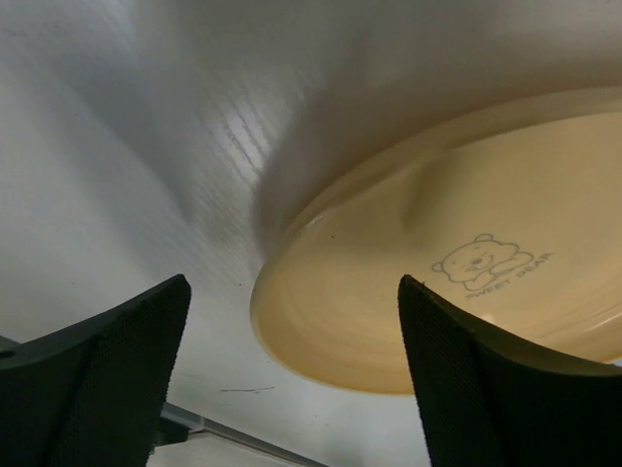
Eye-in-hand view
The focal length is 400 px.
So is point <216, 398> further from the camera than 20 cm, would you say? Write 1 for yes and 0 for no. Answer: 1
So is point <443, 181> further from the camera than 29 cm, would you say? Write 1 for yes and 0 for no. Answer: 0
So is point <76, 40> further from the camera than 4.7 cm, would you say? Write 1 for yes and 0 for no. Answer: 1
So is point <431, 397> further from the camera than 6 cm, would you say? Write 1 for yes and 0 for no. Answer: 1
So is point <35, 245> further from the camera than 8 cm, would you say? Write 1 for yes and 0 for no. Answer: 1
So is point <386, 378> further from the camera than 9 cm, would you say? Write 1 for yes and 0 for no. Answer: 1
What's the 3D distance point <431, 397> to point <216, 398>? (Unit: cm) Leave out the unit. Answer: 24.0
